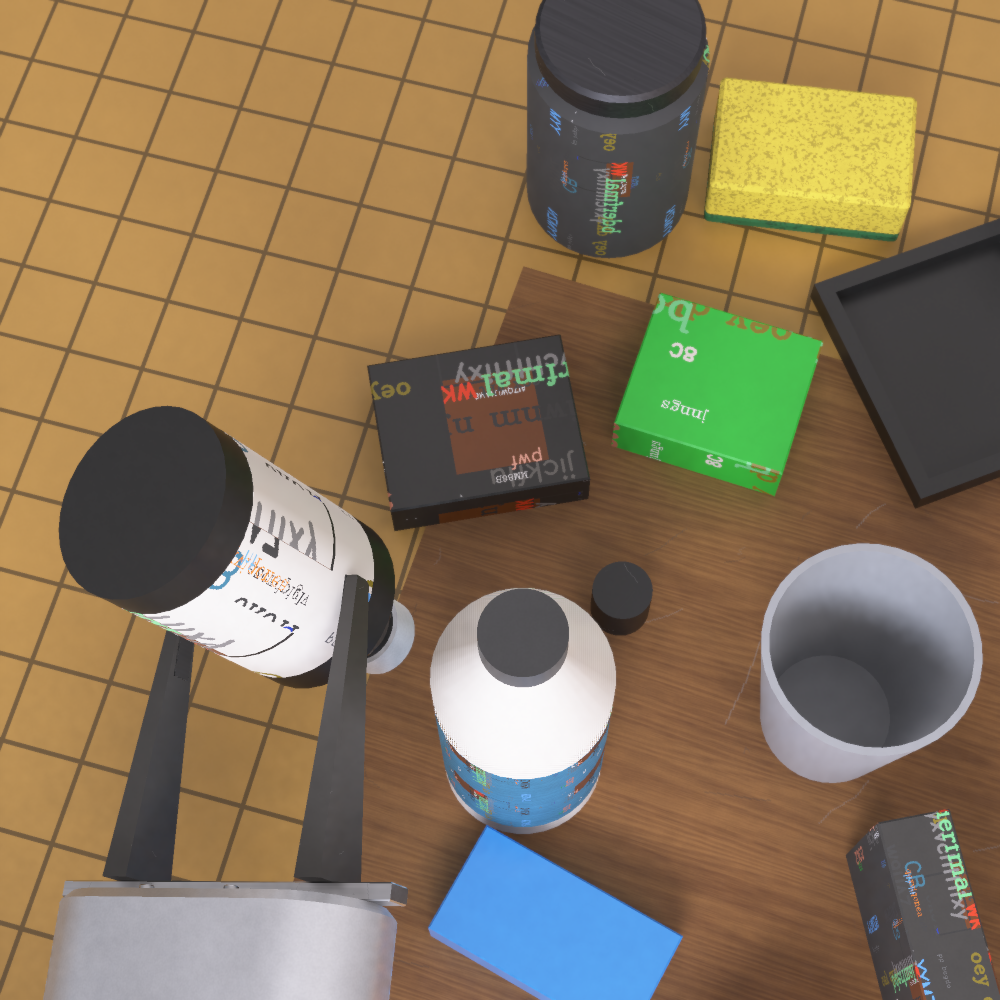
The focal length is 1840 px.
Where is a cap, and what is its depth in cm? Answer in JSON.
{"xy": [621, 598], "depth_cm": 75.9}
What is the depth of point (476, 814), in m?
0.742
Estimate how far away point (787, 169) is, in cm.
82.0
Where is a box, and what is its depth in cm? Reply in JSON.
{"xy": [478, 432], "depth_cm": 78.5}
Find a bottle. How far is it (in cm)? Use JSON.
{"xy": [224, 548], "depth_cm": 57.9}
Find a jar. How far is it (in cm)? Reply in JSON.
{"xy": [613, 120], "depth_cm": 73.6}
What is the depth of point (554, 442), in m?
0.783
